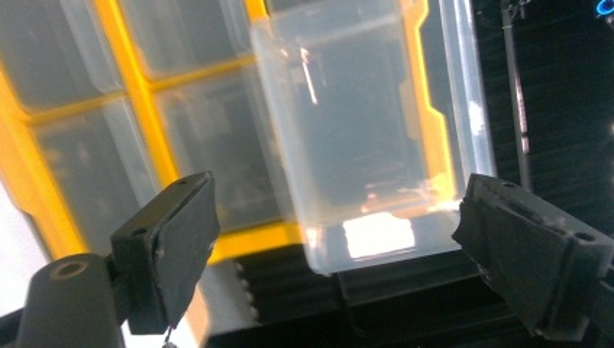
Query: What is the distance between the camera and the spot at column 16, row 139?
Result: ~219 mm.
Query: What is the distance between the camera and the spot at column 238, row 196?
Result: ~237 mm.
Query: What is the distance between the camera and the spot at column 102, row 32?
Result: ~206 mm.
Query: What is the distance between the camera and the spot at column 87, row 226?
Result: ~246 mm.
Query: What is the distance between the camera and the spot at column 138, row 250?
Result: ~63 mm.
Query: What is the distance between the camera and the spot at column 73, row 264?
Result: ~63 mm.
